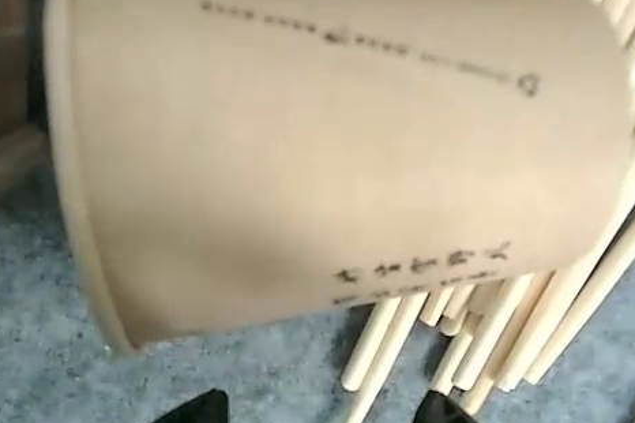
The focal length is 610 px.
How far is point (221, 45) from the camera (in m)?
0.088
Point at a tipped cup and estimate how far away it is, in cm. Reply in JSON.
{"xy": [348, 149], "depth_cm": 9.2}
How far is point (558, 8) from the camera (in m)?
0.104
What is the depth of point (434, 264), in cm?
10.7
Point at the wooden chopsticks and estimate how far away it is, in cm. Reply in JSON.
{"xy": [472, 340], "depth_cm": 16.7}
